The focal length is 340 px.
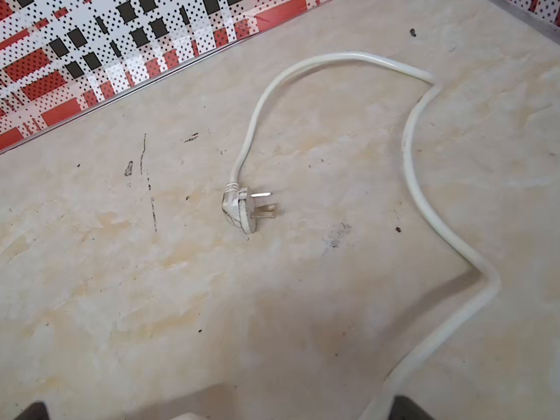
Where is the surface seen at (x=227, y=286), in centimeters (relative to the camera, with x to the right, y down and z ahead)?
(-3.9, 5.2, 24.5)

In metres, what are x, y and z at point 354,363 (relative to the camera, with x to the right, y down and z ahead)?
(0.040, 0.082, 0.201)

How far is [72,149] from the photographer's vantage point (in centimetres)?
40.2

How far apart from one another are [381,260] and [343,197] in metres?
0.056

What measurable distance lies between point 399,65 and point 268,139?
0.129 metres

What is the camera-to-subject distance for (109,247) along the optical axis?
0.954ft

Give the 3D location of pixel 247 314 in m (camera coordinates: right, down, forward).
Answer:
(-0.023, 0.067, 0.230)

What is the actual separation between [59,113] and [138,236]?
350 millimetres

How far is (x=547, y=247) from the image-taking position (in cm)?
22.4

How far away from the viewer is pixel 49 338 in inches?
9.64

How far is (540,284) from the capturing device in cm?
21.2

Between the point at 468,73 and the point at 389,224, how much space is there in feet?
0.506

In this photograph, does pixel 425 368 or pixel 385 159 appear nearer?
pixel 425 368

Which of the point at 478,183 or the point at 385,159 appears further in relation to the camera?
the point at 385,159

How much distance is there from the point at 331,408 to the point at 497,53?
296 millimetres

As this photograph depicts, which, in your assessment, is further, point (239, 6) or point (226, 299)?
point (239, 6)

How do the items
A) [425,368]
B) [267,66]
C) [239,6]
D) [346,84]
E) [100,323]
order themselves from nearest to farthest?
[425,368] < [100,323] < [346,84] < [267,66] < [239,6]

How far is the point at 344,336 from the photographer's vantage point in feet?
0.694

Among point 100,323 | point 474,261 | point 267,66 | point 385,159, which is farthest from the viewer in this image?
point 267,66

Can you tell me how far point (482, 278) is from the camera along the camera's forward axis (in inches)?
8.64

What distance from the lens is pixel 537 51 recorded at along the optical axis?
31.9 cm

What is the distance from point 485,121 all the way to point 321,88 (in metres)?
0.138

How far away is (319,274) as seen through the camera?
23.8 cm
